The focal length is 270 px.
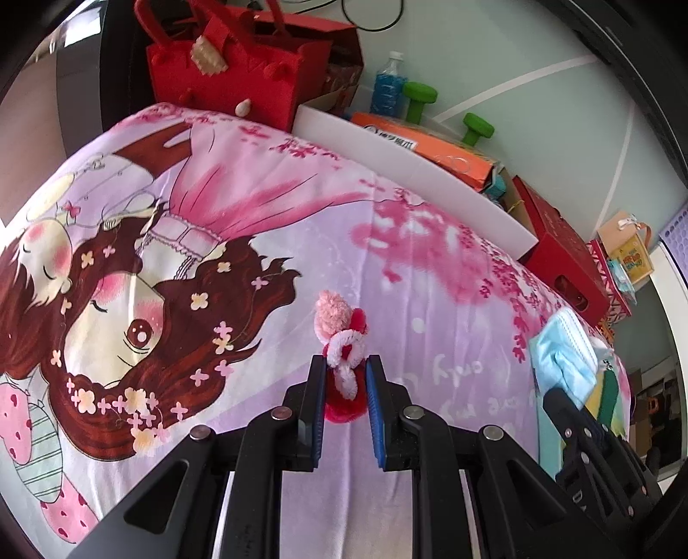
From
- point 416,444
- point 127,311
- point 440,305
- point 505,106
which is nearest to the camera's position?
point 416,444

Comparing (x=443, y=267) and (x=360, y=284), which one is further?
(x=443, y=267)

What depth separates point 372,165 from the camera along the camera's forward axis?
0.323 metres

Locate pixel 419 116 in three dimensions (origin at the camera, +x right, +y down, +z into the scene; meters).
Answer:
(0.162, -0.382, 0.452)

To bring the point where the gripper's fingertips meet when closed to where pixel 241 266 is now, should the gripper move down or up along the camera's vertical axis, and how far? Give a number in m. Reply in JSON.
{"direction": "up", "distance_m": 0.055}

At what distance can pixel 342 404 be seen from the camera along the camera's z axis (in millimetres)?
114

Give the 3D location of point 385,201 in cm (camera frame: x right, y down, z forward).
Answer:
(4.6, -10.3, 27.2)

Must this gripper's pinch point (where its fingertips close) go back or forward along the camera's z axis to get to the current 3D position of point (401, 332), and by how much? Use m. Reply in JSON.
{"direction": "forward", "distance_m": 0.062}

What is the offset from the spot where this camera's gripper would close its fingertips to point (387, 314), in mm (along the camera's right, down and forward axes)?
(34, -21, 66)

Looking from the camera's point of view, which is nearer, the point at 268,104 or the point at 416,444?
the point at 416,444

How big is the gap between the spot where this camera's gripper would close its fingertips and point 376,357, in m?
0.022

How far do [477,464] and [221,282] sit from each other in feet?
0.560

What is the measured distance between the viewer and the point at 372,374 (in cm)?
10.2

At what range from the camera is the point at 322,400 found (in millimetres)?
89

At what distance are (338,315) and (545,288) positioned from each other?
38.2cm

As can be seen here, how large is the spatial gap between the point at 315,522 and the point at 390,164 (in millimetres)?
374

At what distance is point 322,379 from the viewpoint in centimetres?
9.8

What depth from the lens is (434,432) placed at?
2.63 inches

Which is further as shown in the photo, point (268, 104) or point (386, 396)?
point (268, 104)

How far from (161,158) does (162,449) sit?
254mm

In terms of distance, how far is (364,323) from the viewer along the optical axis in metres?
0.128

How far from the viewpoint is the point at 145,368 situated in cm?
11.8

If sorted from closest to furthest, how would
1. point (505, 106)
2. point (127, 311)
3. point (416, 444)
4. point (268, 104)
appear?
point (416, 444), point (127, 311), point (268, 104), point (505, 106)

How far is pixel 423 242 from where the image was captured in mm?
257

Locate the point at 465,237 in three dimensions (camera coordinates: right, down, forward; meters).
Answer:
(0.154, -0.074, 0.301)

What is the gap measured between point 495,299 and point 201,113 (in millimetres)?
446

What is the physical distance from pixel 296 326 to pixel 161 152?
0.765ft
